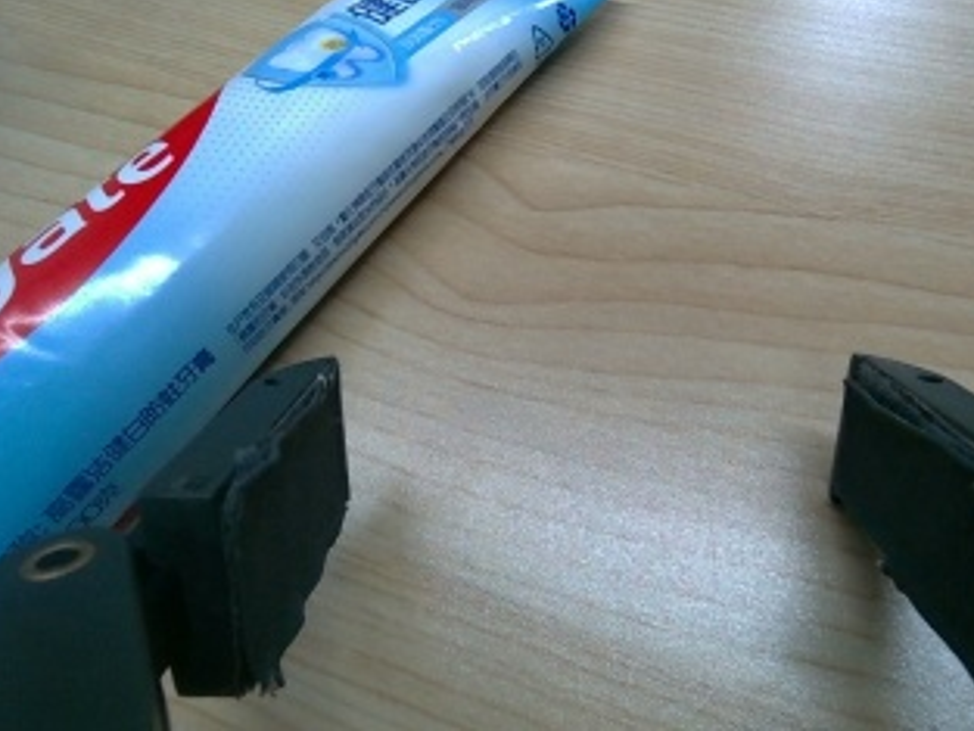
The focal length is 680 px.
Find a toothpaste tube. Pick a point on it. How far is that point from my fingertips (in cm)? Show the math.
Where the fingertips would meet: at (584, 396), depth ≈ 11.2 cm
Toothpaste tube: at (57, 381), depth ≈ 9.2 cm
Ahead = object depth - fingertip depth = 9.2 - 11.2 = -2.0 cm
Right of the fingertips ≈ -7.4 cm
Down from the fingertips ≈ -0.3 cm
Distance = √(ahead² + right² + down²) = √((-2.0)² + (-7.4)² + (-0.3)²) = 7.7 cm
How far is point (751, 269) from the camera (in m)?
0.13
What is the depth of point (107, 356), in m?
0.10
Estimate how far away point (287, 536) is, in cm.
7.3
